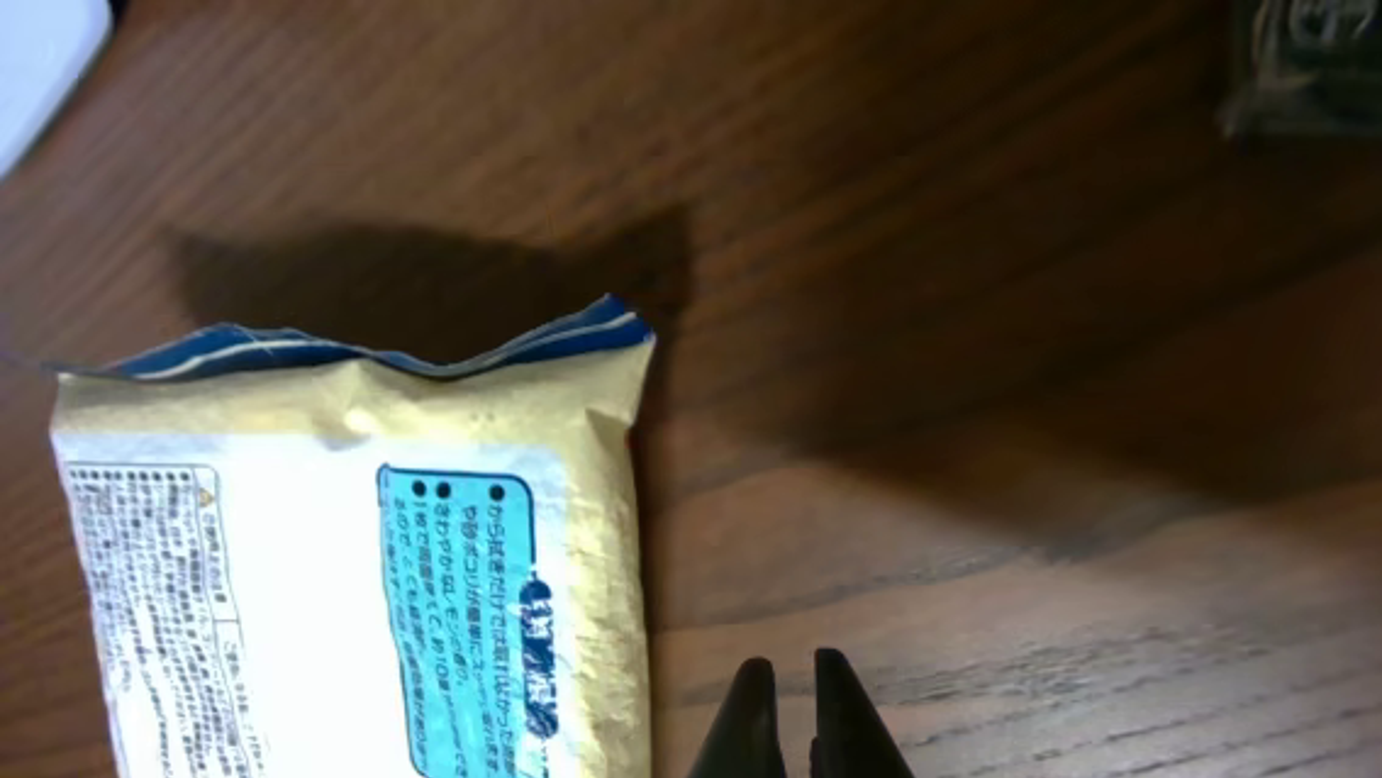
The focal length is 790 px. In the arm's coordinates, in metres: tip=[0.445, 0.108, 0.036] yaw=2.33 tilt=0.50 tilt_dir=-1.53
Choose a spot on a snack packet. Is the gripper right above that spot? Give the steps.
Snack packet: pixel (354, 508)
Spot straight below the gripper: (868, 616)
Gap right in the image ~ -0.079 m
Gap up in the image ~ 0.018 m
Image right, in the arm's axes = (cos(yaw), sin(yaw)) = (cos(2.33), sin(2.33)) = (-0.688, 0.725)
Image up, in the arm's axes = (-sin(yaw), cos(yaw)) = (-0.725, -0.688)
Move = gap right * image right + gap up * image up = -0.079 * (-0.688, 0.725) + 0.018 * (-0.725, -0.688) = (0.041, -0.070) m
Target = tip + move = (0.445, 0.108) + (0.041, -0.070) = (0.486, 0.038) m
Distance to move = sqrt(0.041**2 + (-0.070)**2) = 0.081 m
Lined up (within 0.02 m)? 0.081 >= 0.02, so no
